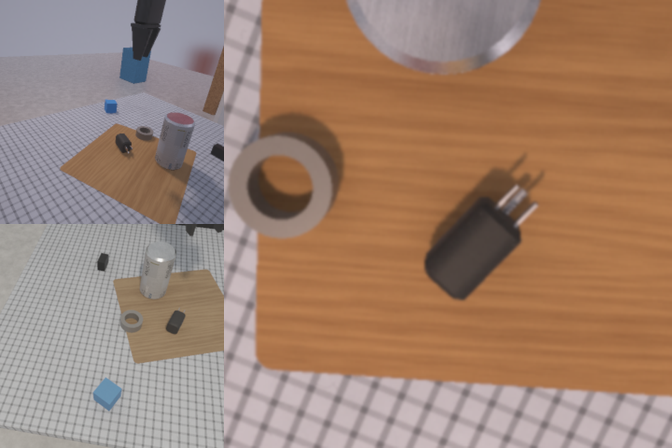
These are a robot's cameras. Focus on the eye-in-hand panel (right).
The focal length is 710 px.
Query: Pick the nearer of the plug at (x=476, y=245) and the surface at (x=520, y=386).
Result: The plug at (x=476, y=245).
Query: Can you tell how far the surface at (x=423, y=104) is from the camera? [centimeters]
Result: 35.1 centimeters.
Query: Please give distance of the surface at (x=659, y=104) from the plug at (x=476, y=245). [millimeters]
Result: 117 millimeters.
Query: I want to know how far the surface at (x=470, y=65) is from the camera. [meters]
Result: 0.230 meters.
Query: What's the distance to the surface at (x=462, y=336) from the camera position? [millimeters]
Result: 377 millimeters.
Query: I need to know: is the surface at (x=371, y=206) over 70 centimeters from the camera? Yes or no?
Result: No.
